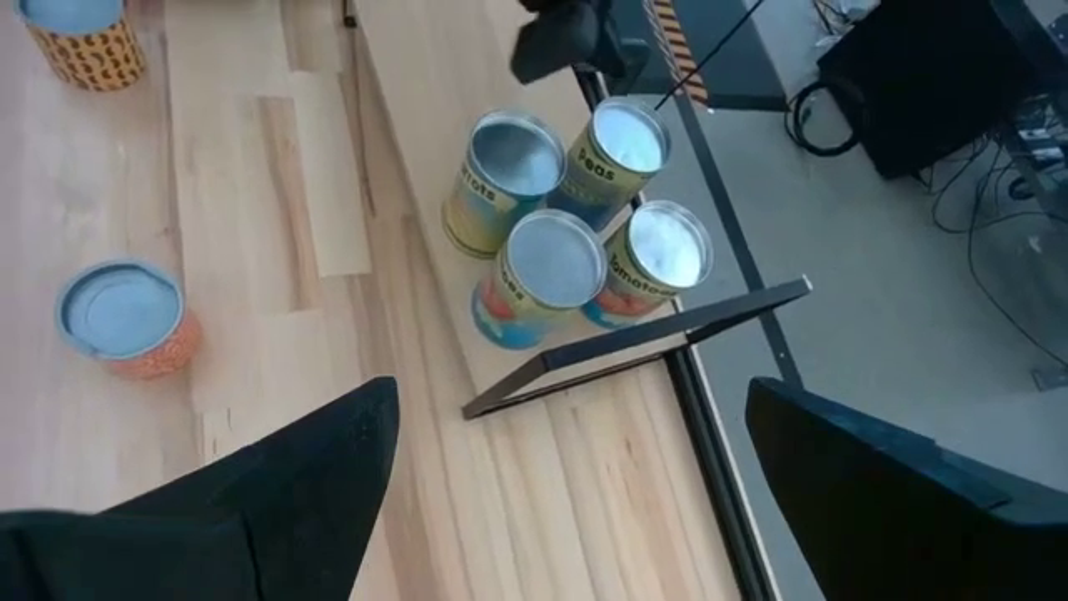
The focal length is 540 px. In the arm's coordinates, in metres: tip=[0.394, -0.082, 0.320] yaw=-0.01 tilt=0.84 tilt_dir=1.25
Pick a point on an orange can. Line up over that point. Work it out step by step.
Orange can: at (127, 323)
Going straight down, the gripper lands at: (398, 505)
Gap right in the image ≈ -0.181 m
Gap up in the image ≈ 0.098 m
Image right, in the arm's axes = (cos(yaw), sin(yaw)) = (cos(-0.01), sin(-0.01)) = (1.000, -0.010)
Image up, in the arm's axes = (-sin(yaw), cos(yaw)) = (0.010, 1.000)
Move = gap right * image right + gap up * image up = -0.181 * (1.000, -0.010) + 0.098 * (0.010, 1.000) = (-0.180, 0.100) m
New position = tip + move = (0.394, -0.082) + (-0.180, 0.100) = (0.214, 0.018) m
Length of the move = sqrt((-0.180)^2 + 0.100^2) = 0.206 m
Lined up to begin with (within 0.02 m)? 0.206 >= 0.02, so no
